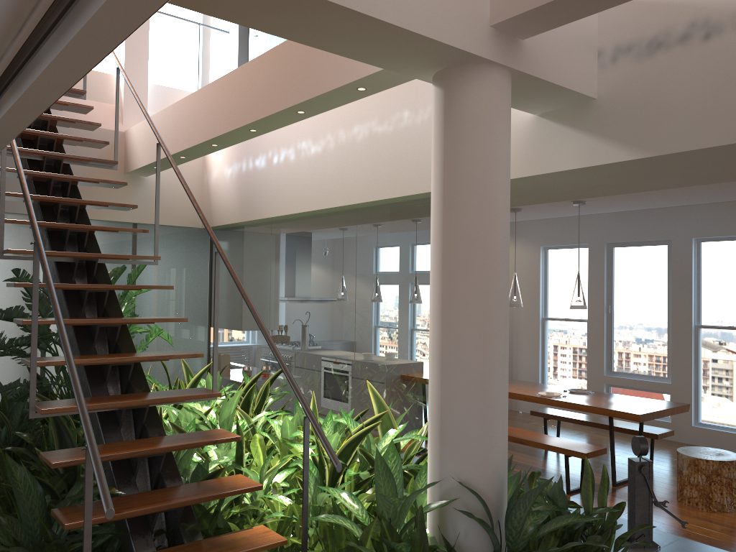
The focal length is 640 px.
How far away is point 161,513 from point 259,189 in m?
3.30

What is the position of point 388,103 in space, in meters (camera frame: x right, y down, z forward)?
(0.13, -1.11, 4.12)

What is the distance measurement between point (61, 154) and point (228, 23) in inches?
178

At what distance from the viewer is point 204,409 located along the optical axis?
4.15 m

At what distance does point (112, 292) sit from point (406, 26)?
84.8 inches

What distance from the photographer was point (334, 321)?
4.77 metres

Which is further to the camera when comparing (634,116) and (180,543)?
(634,116)

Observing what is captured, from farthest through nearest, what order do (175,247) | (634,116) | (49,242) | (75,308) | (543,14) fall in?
(175,247), (49,242), (75,308), (634,116), (543,14)

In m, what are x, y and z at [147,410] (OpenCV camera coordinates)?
(-0.97, 0.59, 2.80)

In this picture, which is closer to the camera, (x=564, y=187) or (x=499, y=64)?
(x=499, y=64)

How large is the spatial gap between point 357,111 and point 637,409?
11.2 feet

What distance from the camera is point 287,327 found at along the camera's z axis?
17.3ft

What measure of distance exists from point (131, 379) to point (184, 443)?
524 mm

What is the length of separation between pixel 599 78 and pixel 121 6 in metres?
2.27

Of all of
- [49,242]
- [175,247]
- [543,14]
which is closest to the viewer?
[543,14]

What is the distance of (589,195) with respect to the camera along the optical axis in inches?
152

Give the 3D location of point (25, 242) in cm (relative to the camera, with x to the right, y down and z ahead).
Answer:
(-289, -28, 538)

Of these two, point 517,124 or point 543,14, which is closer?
point 543,14

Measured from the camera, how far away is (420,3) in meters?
2.25

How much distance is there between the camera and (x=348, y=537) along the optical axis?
8.23 ft

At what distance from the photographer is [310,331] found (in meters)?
5.01

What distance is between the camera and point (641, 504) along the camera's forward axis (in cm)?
328

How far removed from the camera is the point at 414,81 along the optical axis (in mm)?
3936
